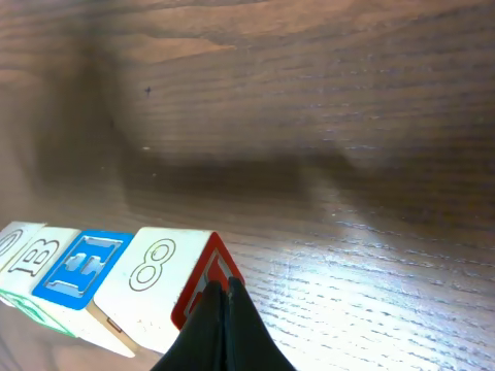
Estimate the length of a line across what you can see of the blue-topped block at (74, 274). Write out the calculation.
Actual span ~ 2.8 cm
Endpoints: (56, 302), (104, 232)
Apparent span = sqrt((104 - 56)**2 + (302 - 232)**2) = 85 px
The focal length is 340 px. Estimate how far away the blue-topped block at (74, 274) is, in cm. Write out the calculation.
Depth = focal length * actual span / apparent span = 340 * 2.8 / 85 = 11.2 cm
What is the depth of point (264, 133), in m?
0.157
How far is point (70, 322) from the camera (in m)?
0.113
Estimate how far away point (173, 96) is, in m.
0.190
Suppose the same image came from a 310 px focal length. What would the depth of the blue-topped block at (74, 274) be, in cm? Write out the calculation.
Depth = focal length * actual span / apparent span = 310 * 2.8 / 85 = 10.2 cm
